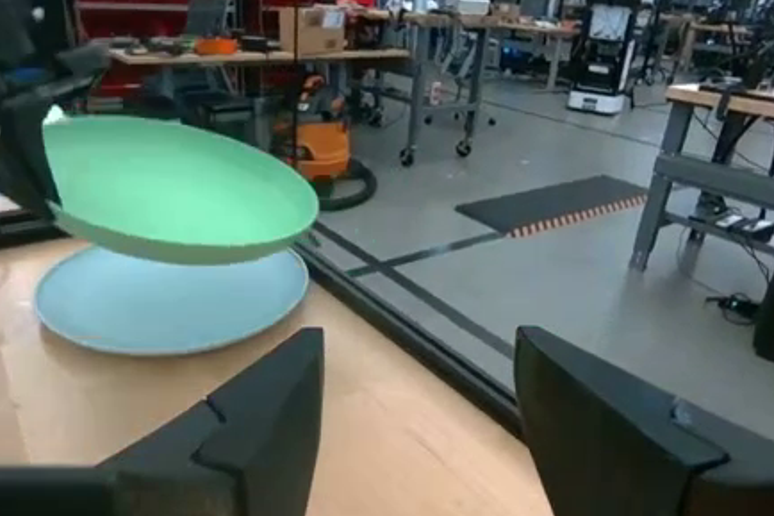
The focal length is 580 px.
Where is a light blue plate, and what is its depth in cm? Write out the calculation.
Position in the image: (172, 304)
Opposite edges: (34, 300), (300, 303)
Apparent size = √((300 − 34)² + (303 − 300)²) = 266 px
Physical size ≈ 24.4 cm
Distance = focal length × physical size / apparent size = 580 × 24.4 / 266 = 53.2 cm
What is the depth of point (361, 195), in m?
3.271
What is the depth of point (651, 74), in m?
5.573
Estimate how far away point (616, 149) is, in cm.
455.9
